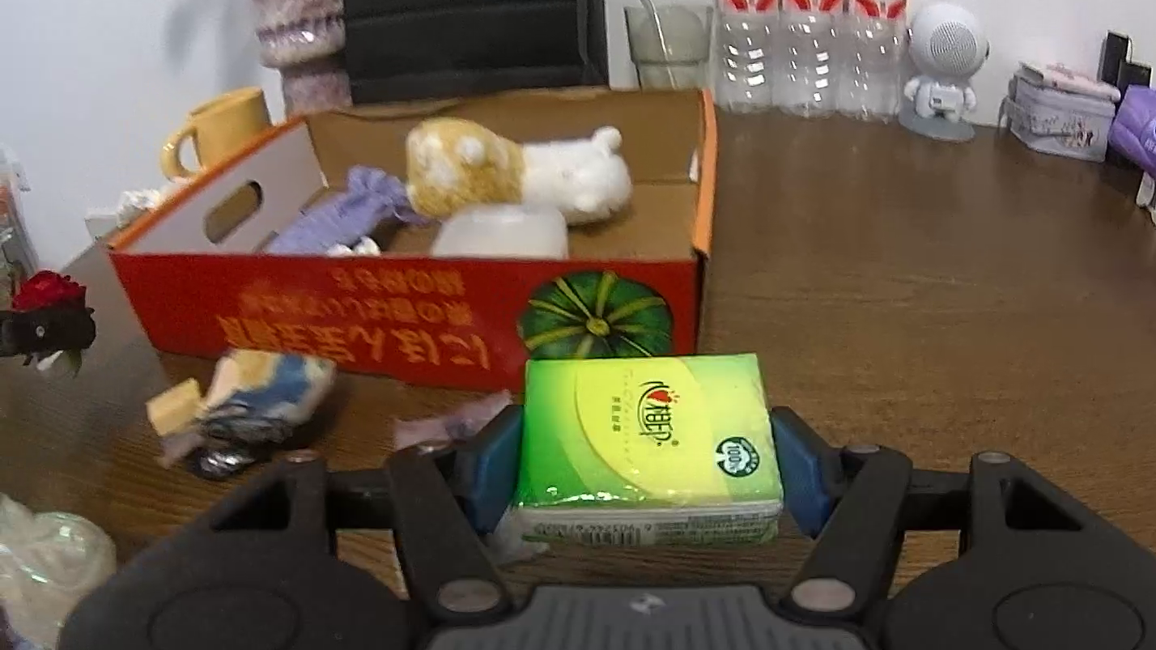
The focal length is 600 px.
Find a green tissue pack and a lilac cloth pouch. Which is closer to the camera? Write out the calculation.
Green tissue pack: pixel (636, 450), depth: about 11.8 cm
Lilac cloth pouch: pixel (375, 198), depth: about 36.4 cm
Comparison: 11.8 < 36.4
Answer: green tissue pack
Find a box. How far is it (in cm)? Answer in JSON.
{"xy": [406, 315], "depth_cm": 23.1}
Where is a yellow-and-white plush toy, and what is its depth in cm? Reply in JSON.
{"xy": [461, 165], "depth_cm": 30.5}
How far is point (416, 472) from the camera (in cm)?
8.3
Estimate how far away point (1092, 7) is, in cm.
49.0
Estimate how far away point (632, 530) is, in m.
0.111
